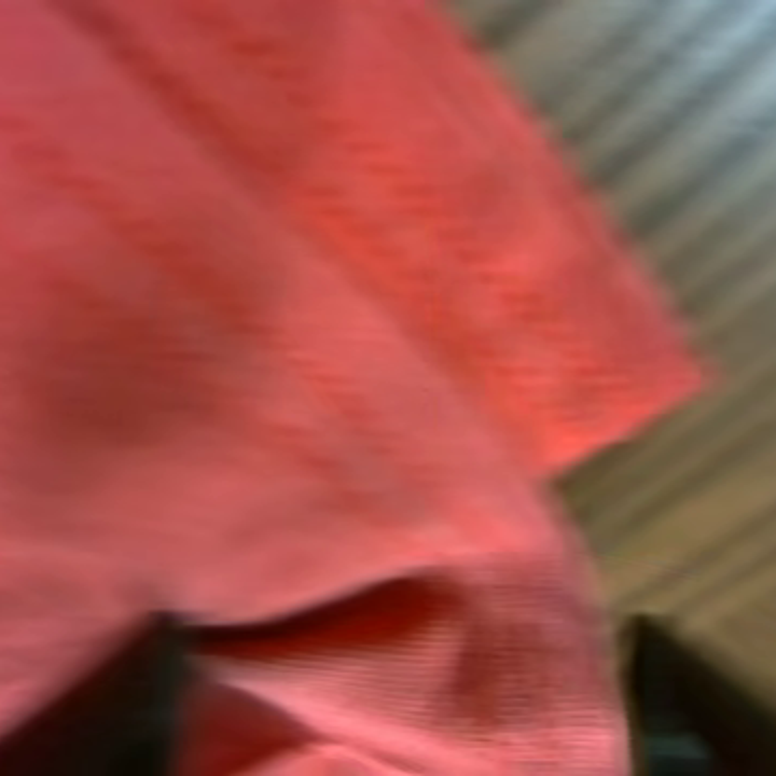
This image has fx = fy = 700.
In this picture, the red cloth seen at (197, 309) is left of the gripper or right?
Left.

